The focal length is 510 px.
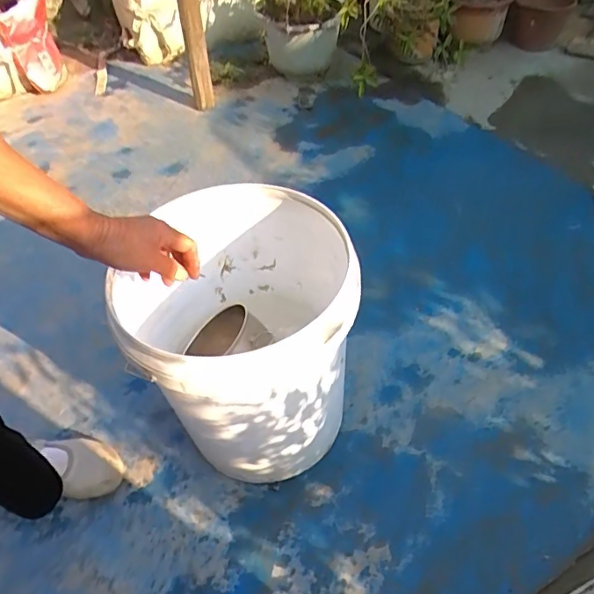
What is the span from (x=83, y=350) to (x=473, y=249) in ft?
2.889

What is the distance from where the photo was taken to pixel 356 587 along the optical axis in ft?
2.383

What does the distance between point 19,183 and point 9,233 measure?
0.833 m

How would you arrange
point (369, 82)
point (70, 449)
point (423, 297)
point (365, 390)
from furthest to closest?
point (369, 82), point (423, 297), point (365, 390), point (70, 449)

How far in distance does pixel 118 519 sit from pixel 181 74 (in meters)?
1.312

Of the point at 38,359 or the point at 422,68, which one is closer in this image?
the point at 38,359

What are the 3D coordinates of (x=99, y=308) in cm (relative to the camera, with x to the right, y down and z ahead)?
(-38.0, 2.3, 98.4)

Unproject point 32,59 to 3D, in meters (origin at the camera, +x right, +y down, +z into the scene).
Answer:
(-0.786, -0.705, 1.517)

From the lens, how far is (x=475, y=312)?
1.033 metres

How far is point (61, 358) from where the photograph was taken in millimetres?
992

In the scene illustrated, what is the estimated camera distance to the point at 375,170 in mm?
1345

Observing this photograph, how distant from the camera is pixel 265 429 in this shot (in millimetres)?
671

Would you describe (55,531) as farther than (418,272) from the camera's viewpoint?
No

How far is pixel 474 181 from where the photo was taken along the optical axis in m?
1.327

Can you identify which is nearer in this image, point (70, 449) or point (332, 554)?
point (332, 554)

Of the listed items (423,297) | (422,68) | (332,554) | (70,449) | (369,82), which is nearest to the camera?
(332,554)

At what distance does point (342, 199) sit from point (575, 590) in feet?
2.983

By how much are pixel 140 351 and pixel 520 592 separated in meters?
0.610

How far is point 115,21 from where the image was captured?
1.734 m

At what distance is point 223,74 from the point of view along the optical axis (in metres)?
1.606

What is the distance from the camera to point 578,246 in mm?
1167

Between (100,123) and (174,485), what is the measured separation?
1.133 meters

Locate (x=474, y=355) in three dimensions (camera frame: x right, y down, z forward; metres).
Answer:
(0.333, 0.110, 0.962)
